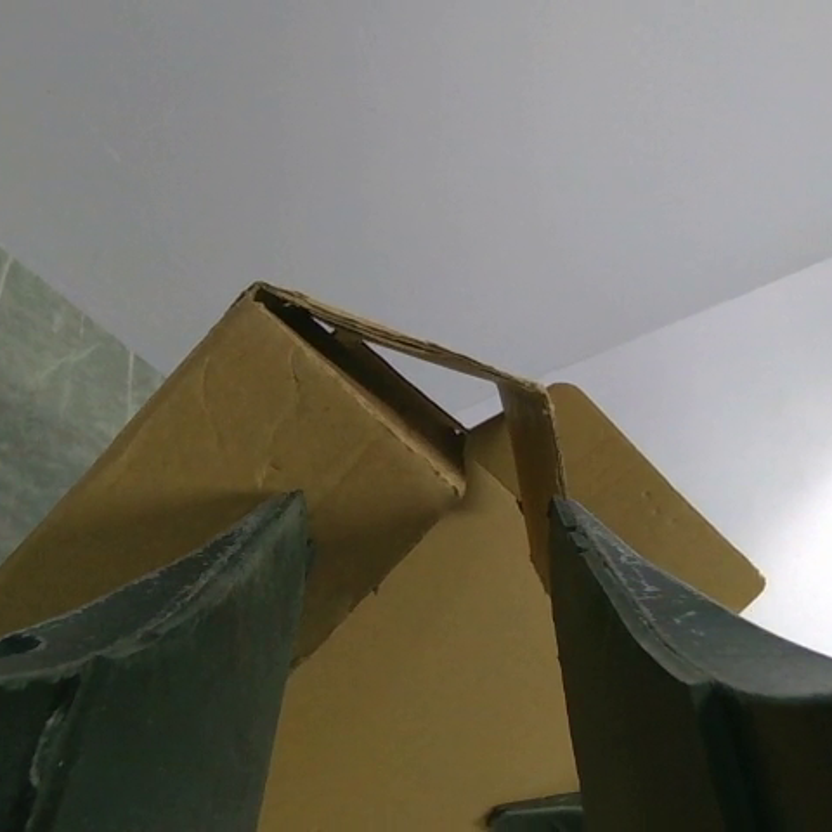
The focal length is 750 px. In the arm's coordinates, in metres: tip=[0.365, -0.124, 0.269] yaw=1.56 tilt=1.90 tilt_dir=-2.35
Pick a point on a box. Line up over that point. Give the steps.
Box: pixel (420, 737)
Going straight down, the gripper lands at: (409, 516)
Gap right in the image ≈ 0.128 m
Gap up in the image ≈ 0.219 m (measured in the arm's xy plane; from this camera angle, the point appears below the landing spot)
Image right, in the arm's axes = (cos(yaw), sin(yaw)) = (cos(1.56), sin(1.56)) = (0.011, 1.000)
Image up, in the arm's axes = (-sin(yaw), cos(yaw)) = (-1.000, 0.011)
Move = gap right × image right + gap up × image up = 0.128 × (0.011, 1.000) + 0.219 × (-1.000, 0.011) = (-0.218, 0.130) m
New position = tip + move = (0.365, -0.124) + (-0.218, 0.130) = (0.147, 0.006) m
Distance to move = √((-0.218)² + 0.130²) = 0.254 m
Lined up to begin with (within 0.02 m)? 0.254 ≥ 0.02, so no
